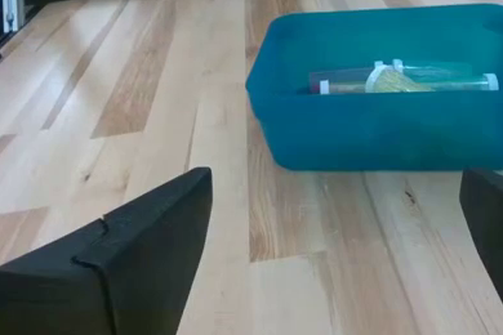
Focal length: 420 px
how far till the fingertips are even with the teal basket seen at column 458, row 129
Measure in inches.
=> 5.3 in
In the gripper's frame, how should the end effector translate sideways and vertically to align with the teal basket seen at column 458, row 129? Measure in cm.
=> right 8.5 cm, then down 4.3 cm
